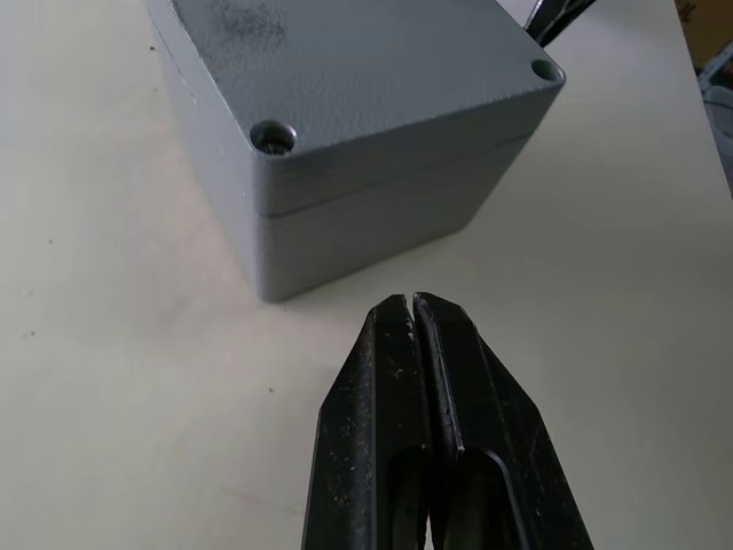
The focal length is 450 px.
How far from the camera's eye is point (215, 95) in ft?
0.282

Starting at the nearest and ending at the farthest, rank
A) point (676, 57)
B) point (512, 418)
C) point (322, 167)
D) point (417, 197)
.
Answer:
1. point (512, 418)
2. point (322, 167)
3. point (417, 197)
4. point (676, 57)

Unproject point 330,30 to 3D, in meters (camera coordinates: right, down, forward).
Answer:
(-0.008, -0.052, 0.097)

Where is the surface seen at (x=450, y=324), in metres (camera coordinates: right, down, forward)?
(0.014, 0.009, 0.076)

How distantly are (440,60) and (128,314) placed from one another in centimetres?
9.9

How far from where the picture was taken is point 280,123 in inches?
3.21

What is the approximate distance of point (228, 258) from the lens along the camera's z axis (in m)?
0.131

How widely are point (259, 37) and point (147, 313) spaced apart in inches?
2.91

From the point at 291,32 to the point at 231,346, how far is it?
0.251ft

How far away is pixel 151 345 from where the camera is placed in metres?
0.114

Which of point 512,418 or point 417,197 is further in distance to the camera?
point 417,197

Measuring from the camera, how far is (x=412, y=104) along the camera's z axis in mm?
90

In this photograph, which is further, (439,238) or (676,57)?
(676,57)

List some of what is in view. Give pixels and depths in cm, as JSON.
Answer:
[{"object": "lid", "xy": [345, 59], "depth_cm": 9.4}]

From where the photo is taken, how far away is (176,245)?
0.129 m

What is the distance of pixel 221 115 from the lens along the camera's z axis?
8.7cm

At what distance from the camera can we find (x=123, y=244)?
12.6 cm
